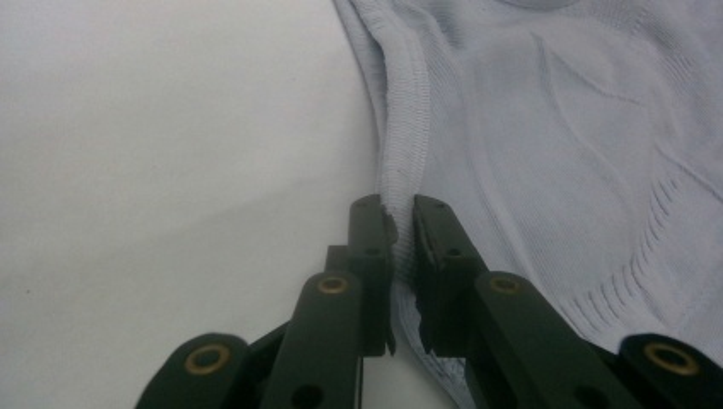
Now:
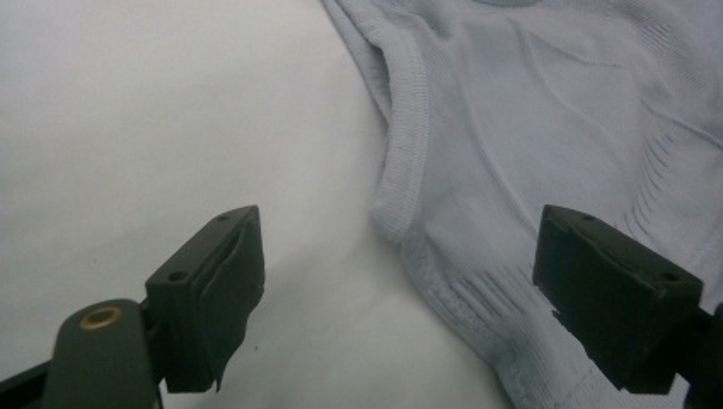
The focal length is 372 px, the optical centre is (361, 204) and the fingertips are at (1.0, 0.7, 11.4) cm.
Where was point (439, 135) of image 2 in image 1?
[436, 161]
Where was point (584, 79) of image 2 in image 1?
[600, 111]
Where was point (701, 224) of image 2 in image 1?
[693, 280]
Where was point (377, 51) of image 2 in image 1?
[379, 49]
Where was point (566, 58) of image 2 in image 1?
[584, 86]
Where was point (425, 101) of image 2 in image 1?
[426, 120]
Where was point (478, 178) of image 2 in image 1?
[474, 214]
